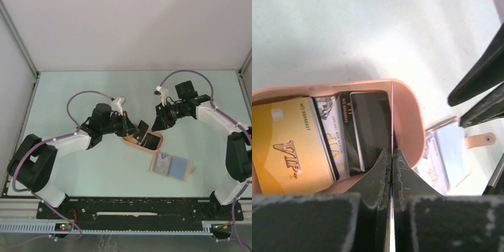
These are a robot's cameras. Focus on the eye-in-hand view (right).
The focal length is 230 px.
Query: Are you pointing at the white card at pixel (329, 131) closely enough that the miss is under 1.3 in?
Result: No
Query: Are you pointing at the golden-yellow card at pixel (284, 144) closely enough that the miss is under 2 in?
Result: No
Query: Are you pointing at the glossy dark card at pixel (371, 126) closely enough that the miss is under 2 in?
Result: No
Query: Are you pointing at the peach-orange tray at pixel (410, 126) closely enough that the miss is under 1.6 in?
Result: No
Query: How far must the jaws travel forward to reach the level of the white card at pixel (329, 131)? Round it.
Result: 2 in
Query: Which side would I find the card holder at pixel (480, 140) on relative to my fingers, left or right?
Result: Right
